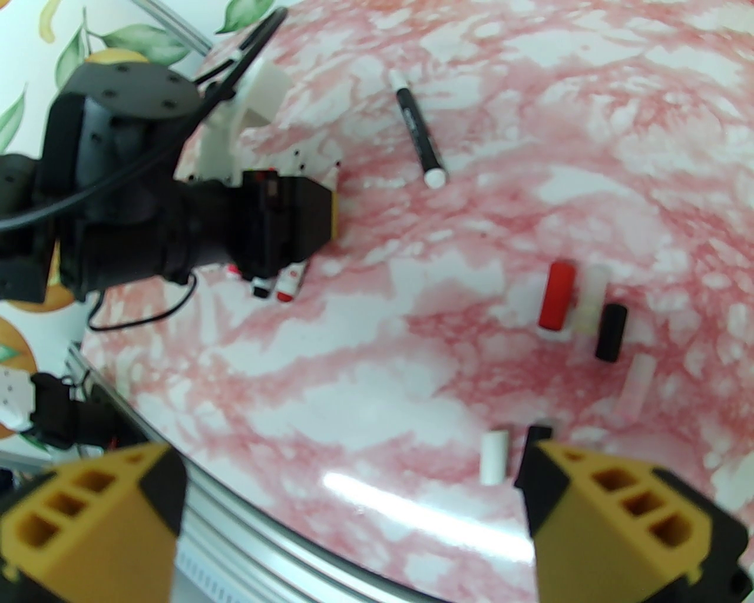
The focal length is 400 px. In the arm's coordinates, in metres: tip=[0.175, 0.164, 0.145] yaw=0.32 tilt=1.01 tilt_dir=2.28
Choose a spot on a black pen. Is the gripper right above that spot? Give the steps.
Black pen: at (436, 176)
Where the gripper would land: (484, 457)
Error right in the image: about -0.010 m
Error up in the image: about 0.192 m
Image right, in the arm's axes = (cos(yaw), sin(yaw)) = (cos(0.32), sin(0.32)) = (0.949, 0.315)
Image up, in the arm's axes = (-sin(yaw), cos(yaw)) = (-0.315, 0.949)
Move = error right * image right + error up * image up = -0.010 * (0.949, 0.315) + 0.192 * (-0.315, 0.949) = (-0.070, 0.179) m
New position = tip + move = (0.175, 0.164) + (-0.070, 0.179) = (0.105, 0.343) m
Length of the move = sqrt((-0.070)^2 + 0.179^2) = 0.192 m
Lined up (within 0.02 m)? 0.192 >= 0.02, so no
